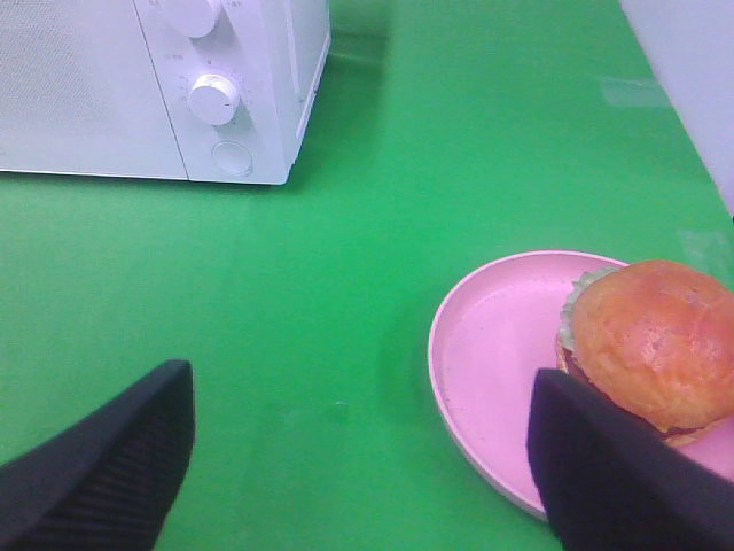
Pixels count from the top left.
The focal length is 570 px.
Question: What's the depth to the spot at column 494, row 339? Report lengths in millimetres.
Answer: 415

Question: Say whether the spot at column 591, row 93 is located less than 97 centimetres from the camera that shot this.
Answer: yes

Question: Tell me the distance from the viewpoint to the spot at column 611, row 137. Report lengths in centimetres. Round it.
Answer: 58

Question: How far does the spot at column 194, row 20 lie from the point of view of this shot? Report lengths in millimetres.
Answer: 398

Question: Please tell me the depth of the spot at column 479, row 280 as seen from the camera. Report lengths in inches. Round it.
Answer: 17

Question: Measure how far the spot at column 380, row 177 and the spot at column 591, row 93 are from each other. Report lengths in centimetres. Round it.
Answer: 27

